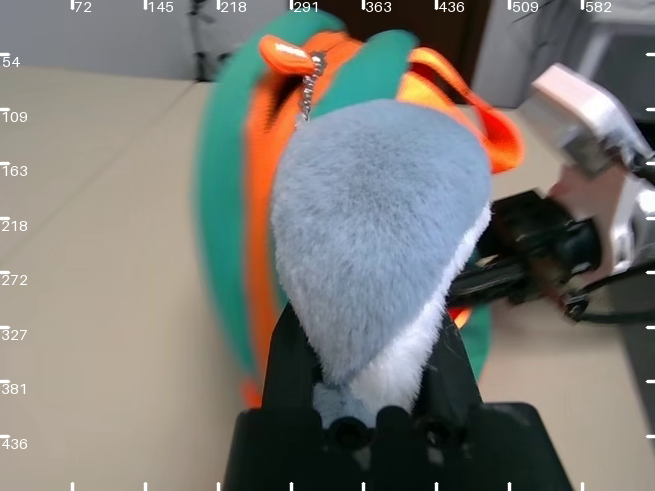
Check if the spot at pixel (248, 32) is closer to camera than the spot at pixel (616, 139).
Nope.
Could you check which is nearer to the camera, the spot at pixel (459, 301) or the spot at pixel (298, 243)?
The spot at pixel (298, 243).
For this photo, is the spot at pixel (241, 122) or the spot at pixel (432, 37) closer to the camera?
The spot at pixel (241, 122).
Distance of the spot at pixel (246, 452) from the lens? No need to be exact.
Roughly 6 centimetres.
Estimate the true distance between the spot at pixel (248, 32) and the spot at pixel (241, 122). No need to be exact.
Roughly 232 centimetres.
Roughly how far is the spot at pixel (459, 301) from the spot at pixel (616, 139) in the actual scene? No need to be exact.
Roughly 12 centimetres.
